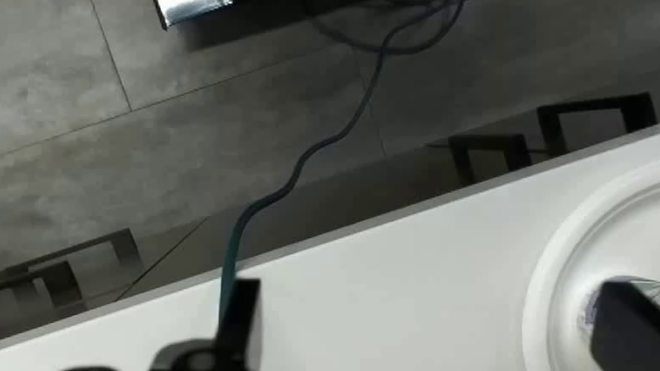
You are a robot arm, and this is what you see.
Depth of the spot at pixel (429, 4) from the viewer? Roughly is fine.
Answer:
It's about 48 inches away.
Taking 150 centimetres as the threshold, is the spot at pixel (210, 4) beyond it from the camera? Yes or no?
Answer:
no
